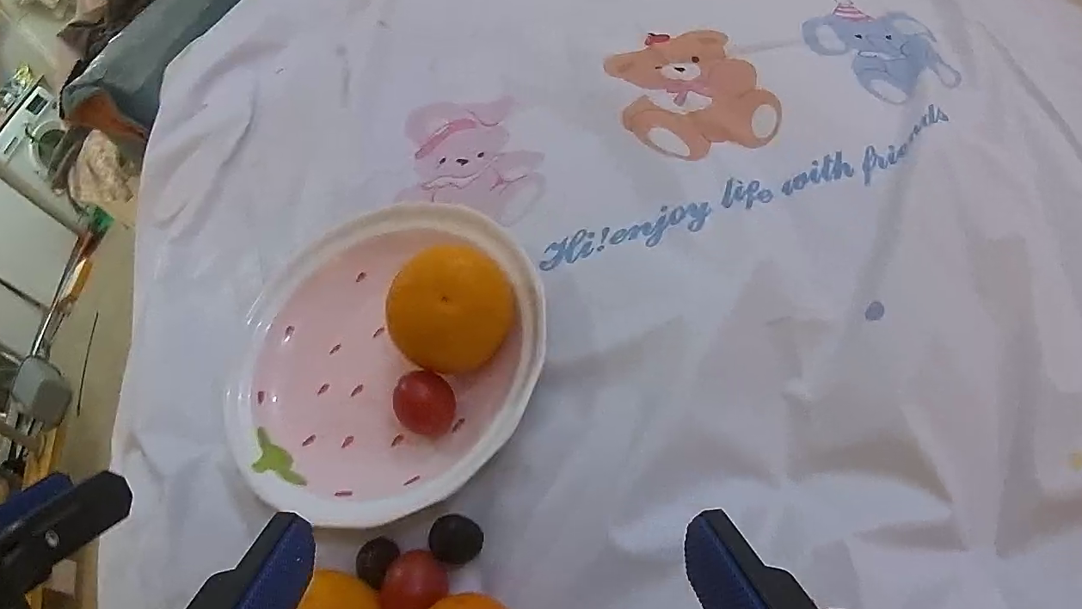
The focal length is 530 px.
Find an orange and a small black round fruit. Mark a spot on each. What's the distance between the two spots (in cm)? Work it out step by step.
Orange: pixel (451, 302), depth ≈ 24.6 cm
Small black round fruit: pixel (456, 538), depth ≈ 22.9 cm
Difference in the image plane ≈ 10.7 cm
Depth difference = 24.6 - 22.9 = 1.7 cm
Total distance = √(difference in the image plane² + depth difference²) = √(10.7² + 1.7²) = 10.8 cm
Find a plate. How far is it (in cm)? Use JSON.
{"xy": [316, 438], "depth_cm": 29.4}
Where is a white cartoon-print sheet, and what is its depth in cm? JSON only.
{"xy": [852, 193], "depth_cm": 22.7}
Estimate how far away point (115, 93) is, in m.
0.40
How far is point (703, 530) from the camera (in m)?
0.10
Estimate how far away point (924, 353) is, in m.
0.18
